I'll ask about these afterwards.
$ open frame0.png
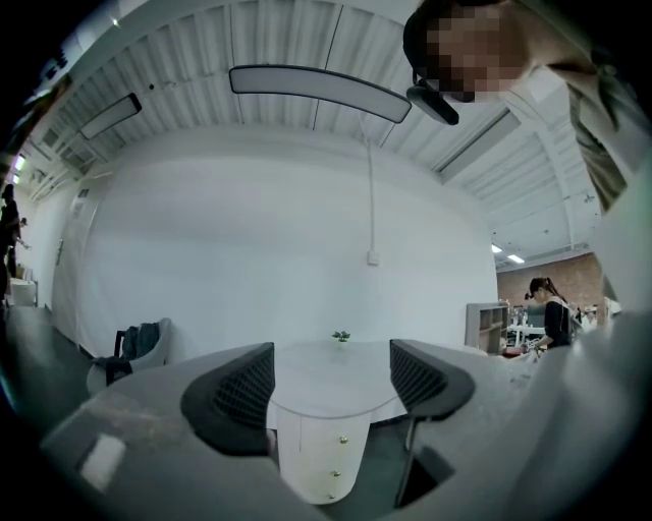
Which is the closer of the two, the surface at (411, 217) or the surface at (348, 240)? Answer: The surface at (348, 240).
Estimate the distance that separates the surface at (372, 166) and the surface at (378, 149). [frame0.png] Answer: 312 mm.
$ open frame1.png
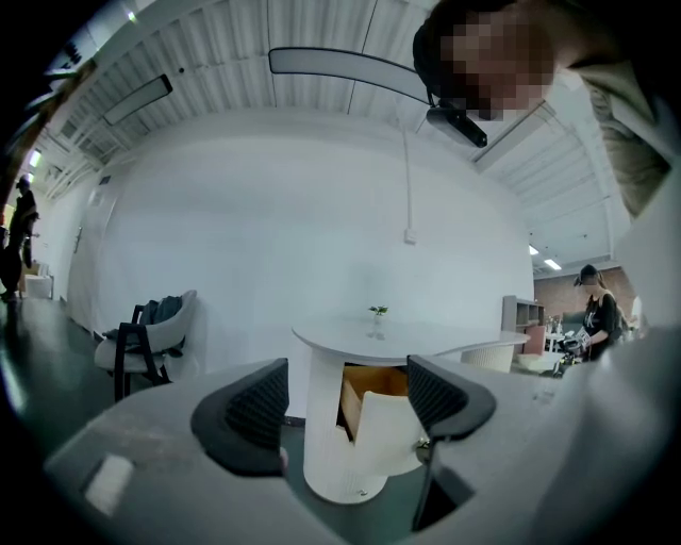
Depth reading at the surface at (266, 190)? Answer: 929 mm.
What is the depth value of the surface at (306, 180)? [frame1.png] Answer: 979 mm.
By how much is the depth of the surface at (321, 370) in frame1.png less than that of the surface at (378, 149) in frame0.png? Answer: 896 mm.
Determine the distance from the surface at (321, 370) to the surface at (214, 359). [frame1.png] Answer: 818 mm.
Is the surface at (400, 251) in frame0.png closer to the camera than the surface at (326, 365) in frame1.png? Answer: No.
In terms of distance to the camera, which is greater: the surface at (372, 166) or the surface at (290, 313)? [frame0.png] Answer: The surface at (372, 166).
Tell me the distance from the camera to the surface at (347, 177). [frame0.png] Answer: 1155 mm.
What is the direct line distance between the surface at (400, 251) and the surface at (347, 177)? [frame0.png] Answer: 737 mm.
